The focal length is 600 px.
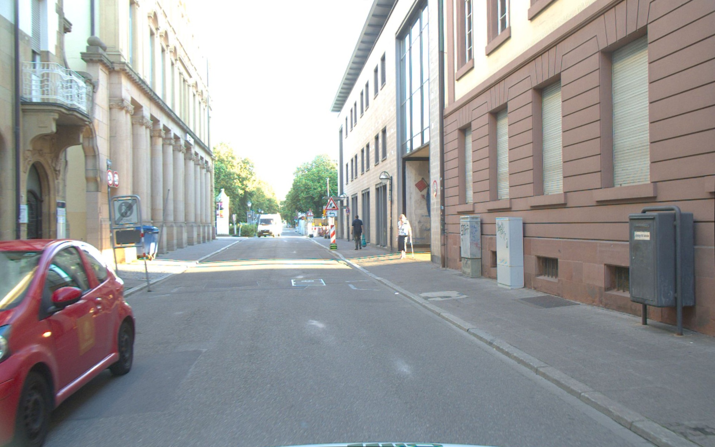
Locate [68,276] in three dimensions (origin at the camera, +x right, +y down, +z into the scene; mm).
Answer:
(-2676, 488, 5462)

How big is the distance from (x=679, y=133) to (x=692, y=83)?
627 millimetres

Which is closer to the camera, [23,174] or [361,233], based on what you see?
[23,174]

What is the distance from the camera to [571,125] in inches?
432

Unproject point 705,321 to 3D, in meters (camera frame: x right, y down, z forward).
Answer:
(4.26, 1.21, 7.50)

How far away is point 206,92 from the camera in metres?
50.5

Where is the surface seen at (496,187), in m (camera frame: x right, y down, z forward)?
(3.39, -0.79, 15.27)

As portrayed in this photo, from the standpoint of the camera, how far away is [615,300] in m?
9.50

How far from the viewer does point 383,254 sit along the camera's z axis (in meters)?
26.8

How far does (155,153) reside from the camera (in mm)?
30253

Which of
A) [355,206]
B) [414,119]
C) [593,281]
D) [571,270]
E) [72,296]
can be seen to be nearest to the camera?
[72,296]

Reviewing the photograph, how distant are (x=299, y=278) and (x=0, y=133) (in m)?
8.03

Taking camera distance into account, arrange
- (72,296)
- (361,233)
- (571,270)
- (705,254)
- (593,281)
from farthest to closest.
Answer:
(361,233) > (571,270) > (593,281) > (705,254) > (72,296)

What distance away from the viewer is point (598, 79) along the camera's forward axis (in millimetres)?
9946

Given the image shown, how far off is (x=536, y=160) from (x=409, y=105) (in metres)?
13.6

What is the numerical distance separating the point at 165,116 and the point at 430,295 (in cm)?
2355

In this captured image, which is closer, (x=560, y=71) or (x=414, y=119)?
(x=560, y=71)

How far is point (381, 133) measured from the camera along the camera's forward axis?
31.9 metres

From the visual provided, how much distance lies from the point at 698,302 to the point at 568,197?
12.4 feet

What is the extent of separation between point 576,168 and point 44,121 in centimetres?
1204

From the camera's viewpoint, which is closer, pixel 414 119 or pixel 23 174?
pixel 23 174

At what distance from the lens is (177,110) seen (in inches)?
1440

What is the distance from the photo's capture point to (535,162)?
1261cm
